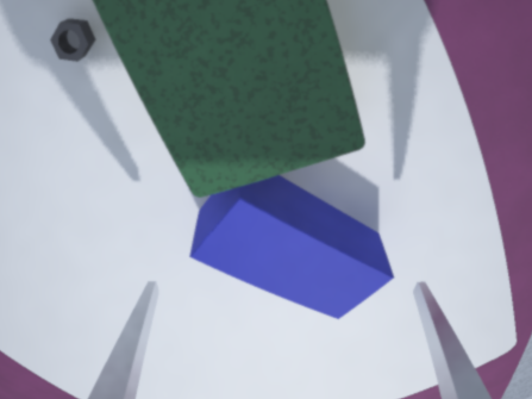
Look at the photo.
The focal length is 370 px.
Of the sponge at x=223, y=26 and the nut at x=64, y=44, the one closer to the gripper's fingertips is the sponge.
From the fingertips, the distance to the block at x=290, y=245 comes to 0.020 metres.
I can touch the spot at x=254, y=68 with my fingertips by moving 0.012 metres to the left, 0.080 metres up and 0.008 metres forward.
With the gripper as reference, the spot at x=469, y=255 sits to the right.
